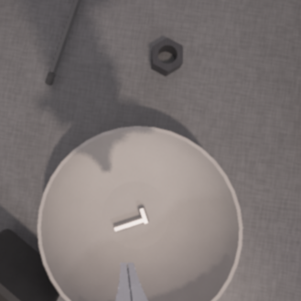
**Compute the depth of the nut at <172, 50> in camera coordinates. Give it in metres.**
0.281

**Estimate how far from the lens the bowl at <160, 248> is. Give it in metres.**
0.275

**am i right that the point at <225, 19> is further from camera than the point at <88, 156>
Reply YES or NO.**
YES.

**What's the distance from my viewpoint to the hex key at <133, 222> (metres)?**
0.268

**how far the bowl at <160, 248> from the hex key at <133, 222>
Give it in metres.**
0.041

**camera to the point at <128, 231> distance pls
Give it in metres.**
0.273

